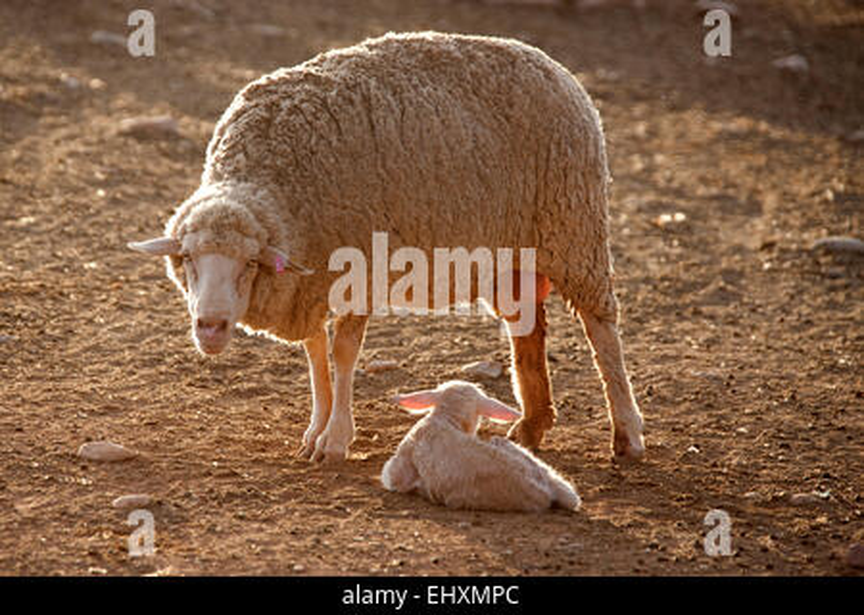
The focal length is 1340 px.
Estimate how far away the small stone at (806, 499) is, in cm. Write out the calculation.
Opposite edges: (790, 499), (819, 498)
Physical size ≈ 14.9 cm
Size in the image = √((819 − 790)² + (499 − 498)²) = 29 px
Depth = focal length × physical size ÷ size in the image = 1340 × 14.9 ÷ 29 = 688.5 cm
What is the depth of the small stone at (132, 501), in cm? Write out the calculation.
Opposite edges: (111, 503), (152, 499)
Physical size ≈ 19.5 cm
Size in the image = √((152 − 111)² + (503 − 499)²) = 41 px
Depth = focal length × physical size ÷ size in the image = 1340 × 19.5 ÷ 41 = 637.3 cm
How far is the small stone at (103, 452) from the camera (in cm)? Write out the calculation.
Opposite edges: (77, 452), (137, 452)
Physical size ≈ 31.1 cm
Size in the image = 137 − 77 = 60 px
Depth = focal length × physical size ÷ size in the image = 1340 × 31.1 ÷ 60 = 694.6 cm
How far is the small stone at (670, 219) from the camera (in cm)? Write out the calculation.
Opposite edges: (653, 222), (687, 217)
Physical size ≈ 33.1 cm
Size in the image = √((687 − 653)² + (222 − 217)²) = 34 px
Depth = focal length × physical size ÷ size in the image = 1340 × 33.1 ÷ 34 = 1304.5 cm
